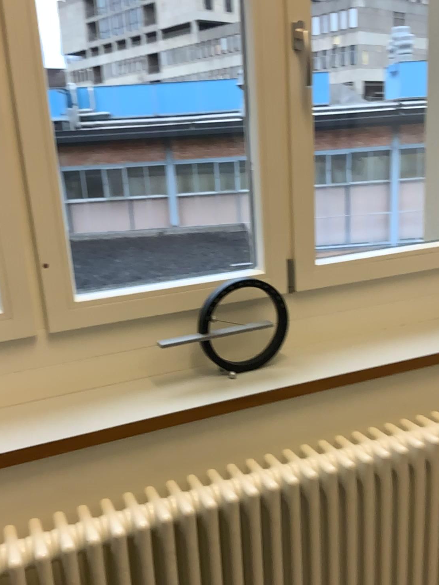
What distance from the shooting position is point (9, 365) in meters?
1.40

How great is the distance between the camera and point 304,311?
66.3 inches

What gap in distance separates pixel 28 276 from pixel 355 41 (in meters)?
1.63

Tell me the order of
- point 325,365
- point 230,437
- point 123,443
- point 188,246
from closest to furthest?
point 123,443 → point 230,437 → point 325,365 → point 188,246

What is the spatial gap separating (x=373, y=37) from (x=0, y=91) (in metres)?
1.51

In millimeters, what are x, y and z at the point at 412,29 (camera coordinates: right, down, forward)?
(626, -856, 2079)

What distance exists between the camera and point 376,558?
1.46 metres

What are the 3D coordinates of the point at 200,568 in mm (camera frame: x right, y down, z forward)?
(-39, 574, 1318)

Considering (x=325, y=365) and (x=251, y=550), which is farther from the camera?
(x=325, y=365)

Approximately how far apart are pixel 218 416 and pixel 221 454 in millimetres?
95

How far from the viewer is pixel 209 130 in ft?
11.5

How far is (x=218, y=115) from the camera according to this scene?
131 inches

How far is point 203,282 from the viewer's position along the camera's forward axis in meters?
1.52

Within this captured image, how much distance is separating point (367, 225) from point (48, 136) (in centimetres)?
147

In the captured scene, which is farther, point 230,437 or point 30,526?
point 230,437

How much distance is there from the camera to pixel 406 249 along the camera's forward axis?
177 centimetres

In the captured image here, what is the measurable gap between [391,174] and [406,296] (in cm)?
63

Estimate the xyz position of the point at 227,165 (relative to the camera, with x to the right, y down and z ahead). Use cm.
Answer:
(5, -72, 364)

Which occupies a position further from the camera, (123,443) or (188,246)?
(188,246)

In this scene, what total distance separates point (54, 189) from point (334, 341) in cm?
82

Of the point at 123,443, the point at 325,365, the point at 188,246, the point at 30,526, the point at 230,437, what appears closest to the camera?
the point at 30,526

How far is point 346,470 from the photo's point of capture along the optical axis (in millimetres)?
1371

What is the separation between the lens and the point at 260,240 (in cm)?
157
